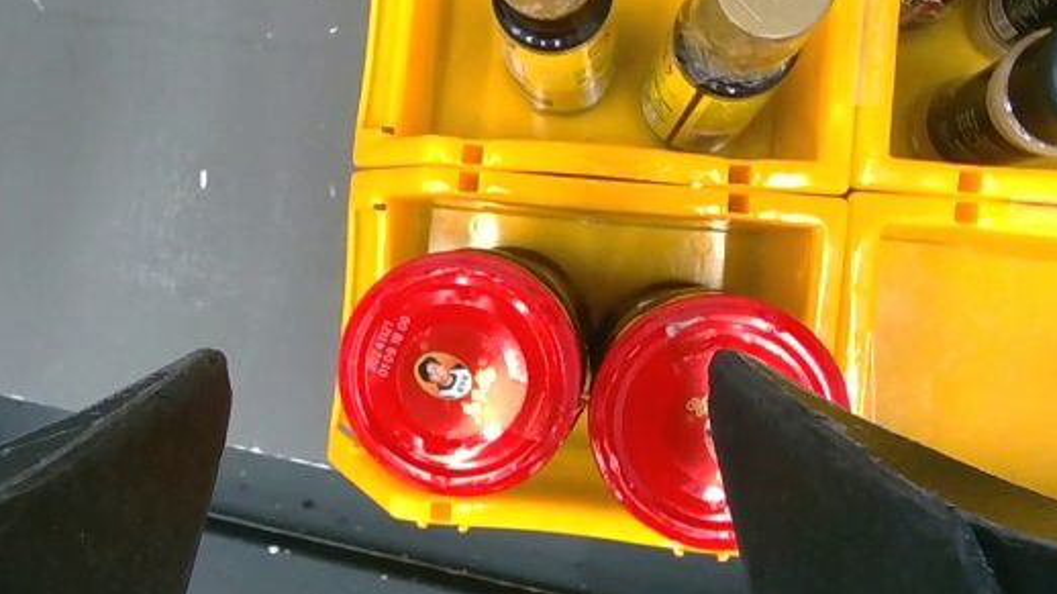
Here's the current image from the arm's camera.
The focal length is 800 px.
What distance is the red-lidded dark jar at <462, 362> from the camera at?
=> 209 millimetres
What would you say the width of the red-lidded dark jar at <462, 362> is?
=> 67 millimetres
